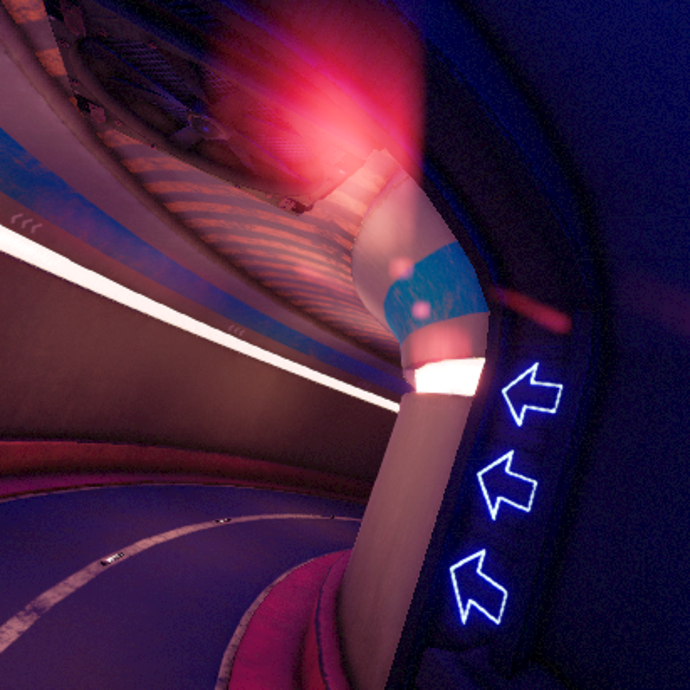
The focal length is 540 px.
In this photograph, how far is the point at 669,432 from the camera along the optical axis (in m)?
5.76

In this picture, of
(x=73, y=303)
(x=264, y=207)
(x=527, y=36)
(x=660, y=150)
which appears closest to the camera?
(x=660, y=150)

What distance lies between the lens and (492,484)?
8.28m

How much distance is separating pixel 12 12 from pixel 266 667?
15.5 m

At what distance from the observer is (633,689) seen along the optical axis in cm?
531

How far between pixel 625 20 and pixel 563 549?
20.1 feet

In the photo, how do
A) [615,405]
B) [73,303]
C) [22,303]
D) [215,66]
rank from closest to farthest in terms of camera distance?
[615,405]
[215,66]
[22,303]
[73,303]

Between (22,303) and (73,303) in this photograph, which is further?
(73,303)

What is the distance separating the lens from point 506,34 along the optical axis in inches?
239

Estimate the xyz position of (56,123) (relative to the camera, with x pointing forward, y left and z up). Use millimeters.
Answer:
(14278, 7254, 5741)

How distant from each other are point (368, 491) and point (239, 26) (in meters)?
43.1

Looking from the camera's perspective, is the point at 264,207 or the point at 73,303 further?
the point at 73,303

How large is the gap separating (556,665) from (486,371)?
14.0 feet

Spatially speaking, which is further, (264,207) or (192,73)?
(264,207)

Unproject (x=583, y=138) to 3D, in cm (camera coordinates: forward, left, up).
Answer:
(624, -302, 262)

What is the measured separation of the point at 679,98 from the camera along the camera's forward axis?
4.95m

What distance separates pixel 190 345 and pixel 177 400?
3279 millimetres

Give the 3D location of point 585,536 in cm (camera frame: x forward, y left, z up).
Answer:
(642, -293, -229)

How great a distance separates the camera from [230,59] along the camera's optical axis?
8.39m

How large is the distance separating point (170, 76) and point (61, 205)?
10.9 m

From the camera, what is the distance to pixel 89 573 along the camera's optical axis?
17178 mm

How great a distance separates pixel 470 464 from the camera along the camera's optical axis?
343 inches

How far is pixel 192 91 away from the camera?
10.7 m
